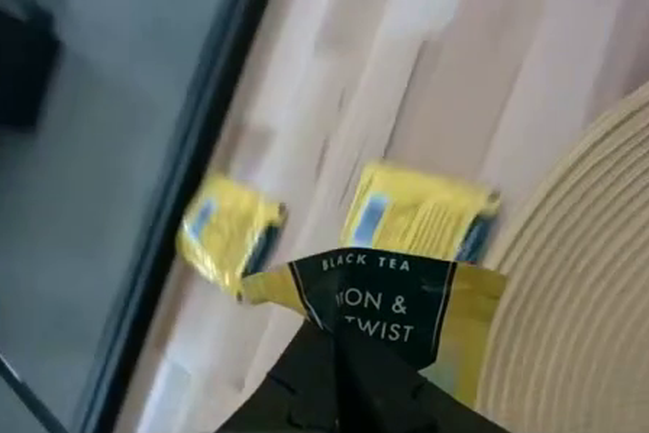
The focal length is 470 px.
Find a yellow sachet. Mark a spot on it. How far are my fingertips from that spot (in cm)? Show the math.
Where the fingertips would meet: at (338, 341), depth: about 11.0 cm
Yellow sachet: at (235, 220), depth: about 30.5 cm
Ahead = object depth - fingertip depth = 30.5 - 11.0 = 19.5 cm
Right of the fingertips: about -4.9 cm
Down from the fingertips: about -4.4 cm
Distance = sqrt(ahead^2 + right^2 + down^2) = sqrt(19.5^2 + (-4.9)^2 + (-4.4)^2) = 20.6 cm
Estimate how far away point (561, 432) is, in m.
0.19
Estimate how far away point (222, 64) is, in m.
0.32
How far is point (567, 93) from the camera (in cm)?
21.2
